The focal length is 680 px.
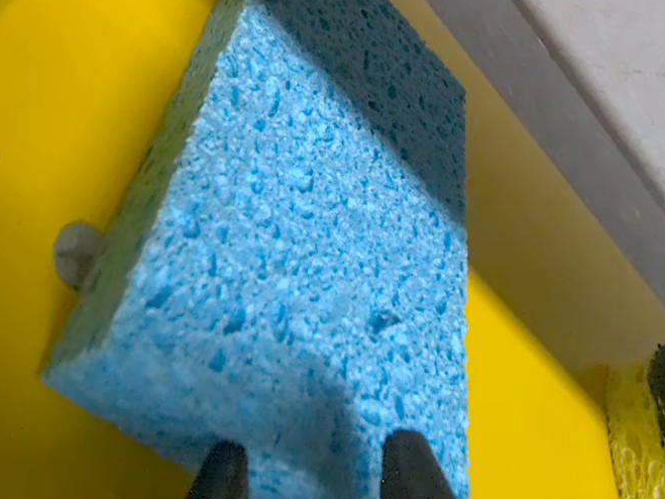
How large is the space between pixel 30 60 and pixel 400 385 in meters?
0.08

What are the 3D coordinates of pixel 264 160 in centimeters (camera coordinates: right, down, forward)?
(-1.1, -1.5, 11.4)

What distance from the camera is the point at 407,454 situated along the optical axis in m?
0.10

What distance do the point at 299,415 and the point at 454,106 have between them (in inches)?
4.06

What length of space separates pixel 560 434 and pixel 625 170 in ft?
0.87

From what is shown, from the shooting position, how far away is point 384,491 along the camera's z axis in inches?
3.77

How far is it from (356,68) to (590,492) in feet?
0.44

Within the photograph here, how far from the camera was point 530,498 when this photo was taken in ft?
0.59

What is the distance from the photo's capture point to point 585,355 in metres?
0.24

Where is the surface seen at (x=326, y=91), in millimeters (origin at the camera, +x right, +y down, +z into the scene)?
(-1, -31, 135)

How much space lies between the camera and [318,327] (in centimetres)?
11.3

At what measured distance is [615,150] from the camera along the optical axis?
0.43 m

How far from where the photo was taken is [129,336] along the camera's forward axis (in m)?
0.09

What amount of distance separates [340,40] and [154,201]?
65 mm

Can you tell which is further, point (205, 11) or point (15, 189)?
point (205, 11)

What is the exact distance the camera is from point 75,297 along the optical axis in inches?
3.96

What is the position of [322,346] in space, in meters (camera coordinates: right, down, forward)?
(-0.002, 0.013, 0.112)

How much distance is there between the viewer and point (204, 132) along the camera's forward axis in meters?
0.11
